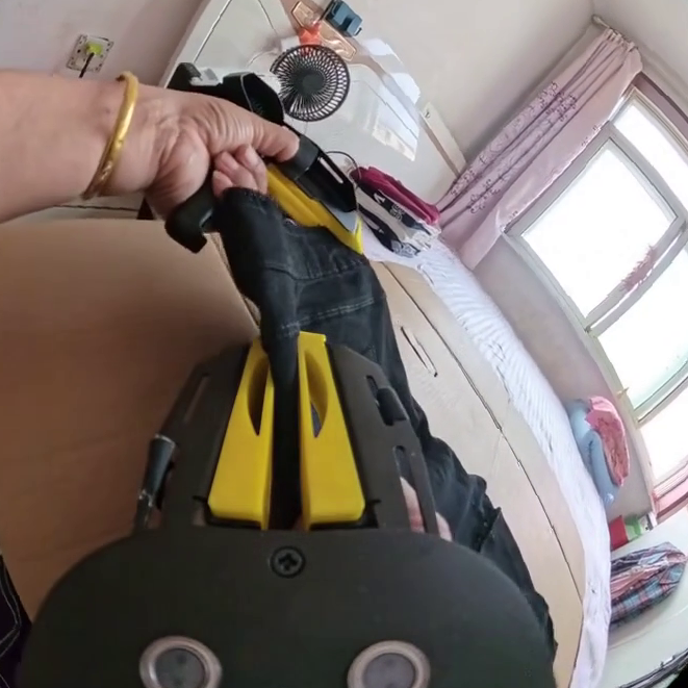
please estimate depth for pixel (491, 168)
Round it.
443 cm.
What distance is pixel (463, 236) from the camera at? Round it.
503 cm.
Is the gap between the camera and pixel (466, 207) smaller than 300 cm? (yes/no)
No.
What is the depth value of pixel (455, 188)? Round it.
479 cm.
